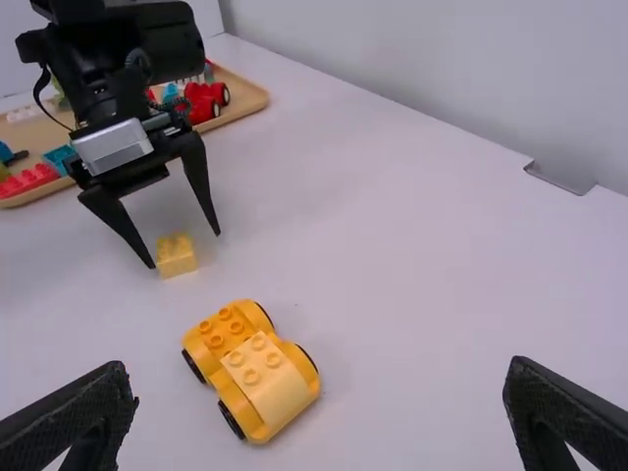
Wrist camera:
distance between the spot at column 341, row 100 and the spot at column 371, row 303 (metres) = 0.363
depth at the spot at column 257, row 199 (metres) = 0.405
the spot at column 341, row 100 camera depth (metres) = 0.560
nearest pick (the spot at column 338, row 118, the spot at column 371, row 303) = spot at column 371, row 303
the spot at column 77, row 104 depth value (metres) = 0.299
